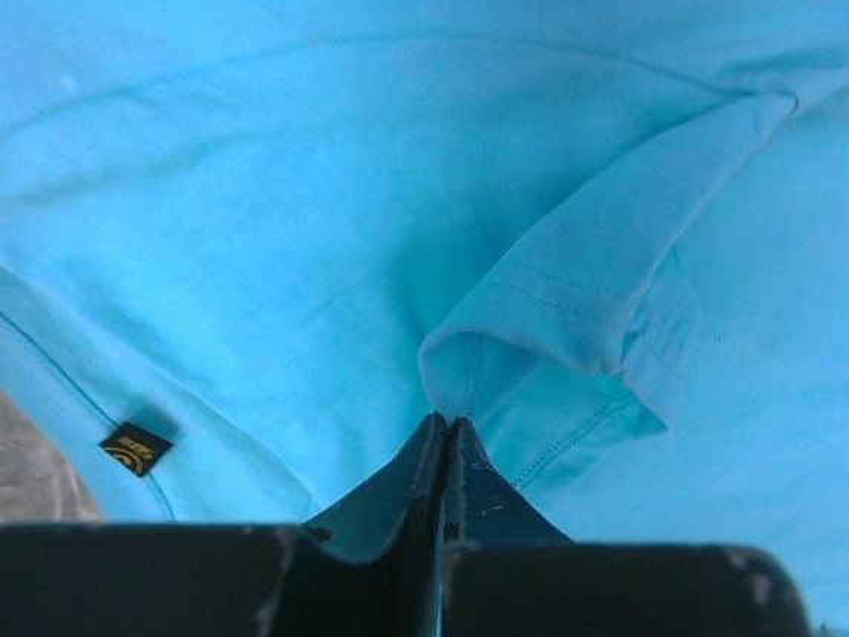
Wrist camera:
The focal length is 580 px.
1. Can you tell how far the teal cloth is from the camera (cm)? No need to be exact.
15 centimeters
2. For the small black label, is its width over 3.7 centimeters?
no
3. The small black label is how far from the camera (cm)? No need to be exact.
17 centimeters
